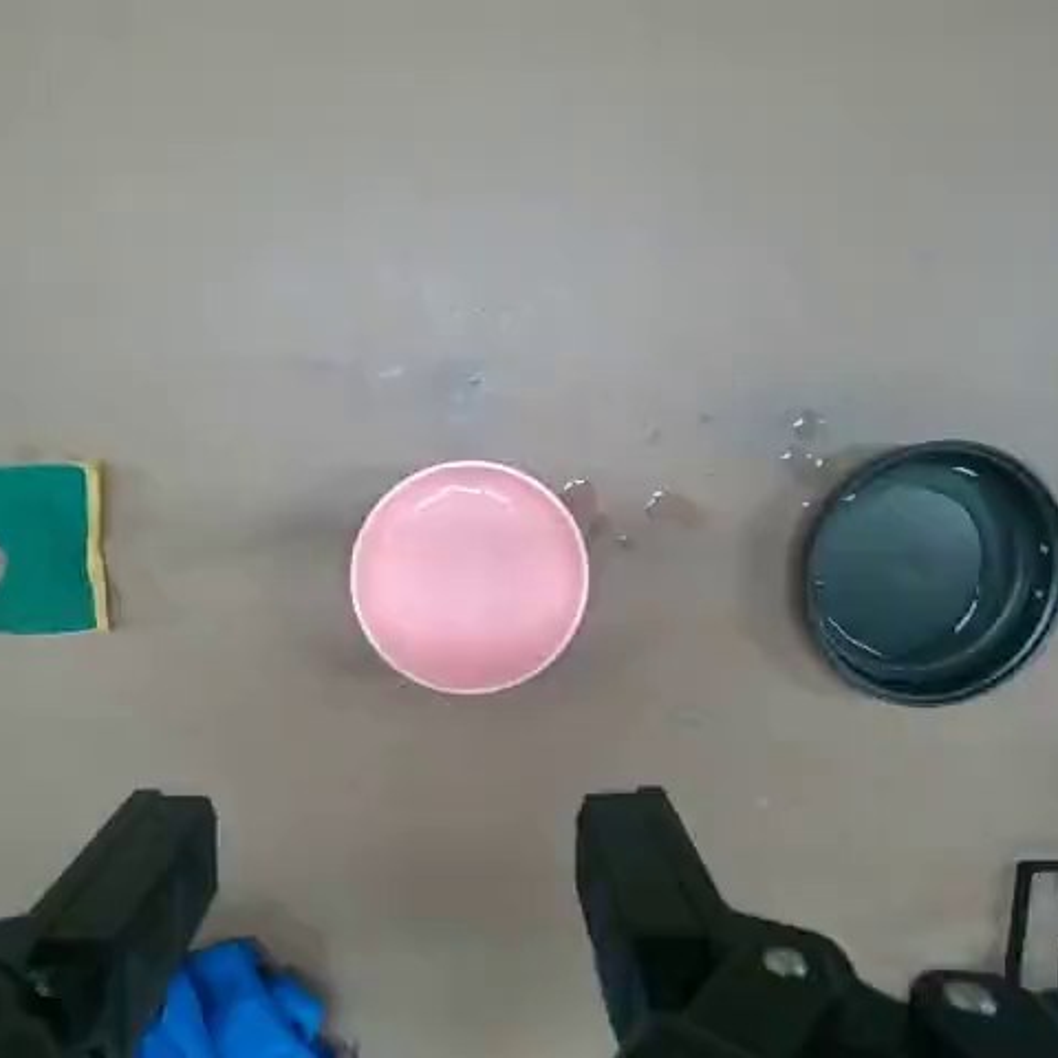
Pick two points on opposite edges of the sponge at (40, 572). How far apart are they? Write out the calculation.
True size ~ 10.4 cm
Endpoints: (36, 463), (43, 633)
Apparent size = sqrt((43 - 36)**2 + (633 - 463)**2) = 170 px
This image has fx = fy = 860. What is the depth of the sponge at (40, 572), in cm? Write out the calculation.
Depth = focal length * true size / apparent size = 860 * 10.4 / 170 = 52.6 cm
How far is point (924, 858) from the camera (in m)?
0.573
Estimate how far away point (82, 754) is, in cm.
55.6
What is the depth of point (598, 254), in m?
0.511
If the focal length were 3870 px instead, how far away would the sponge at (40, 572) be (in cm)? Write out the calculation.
Depth = focal length * true size / apparent size = 3870 * 10.4 / 170 = 236.8 cm
